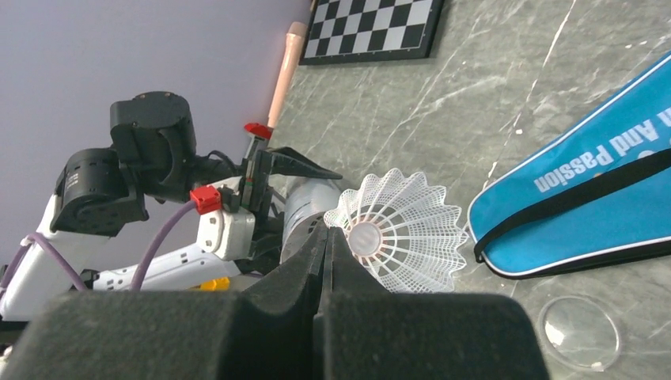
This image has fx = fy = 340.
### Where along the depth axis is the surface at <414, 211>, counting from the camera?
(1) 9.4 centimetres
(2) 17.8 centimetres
2

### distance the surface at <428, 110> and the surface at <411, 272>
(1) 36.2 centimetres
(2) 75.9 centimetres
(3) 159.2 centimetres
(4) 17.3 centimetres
1

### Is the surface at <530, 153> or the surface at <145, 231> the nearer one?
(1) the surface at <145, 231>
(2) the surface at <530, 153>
2

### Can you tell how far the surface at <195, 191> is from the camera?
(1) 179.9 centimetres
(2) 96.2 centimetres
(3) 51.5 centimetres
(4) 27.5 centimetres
4

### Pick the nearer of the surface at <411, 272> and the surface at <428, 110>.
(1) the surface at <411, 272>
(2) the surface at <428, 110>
1

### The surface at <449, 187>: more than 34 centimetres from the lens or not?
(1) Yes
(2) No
1

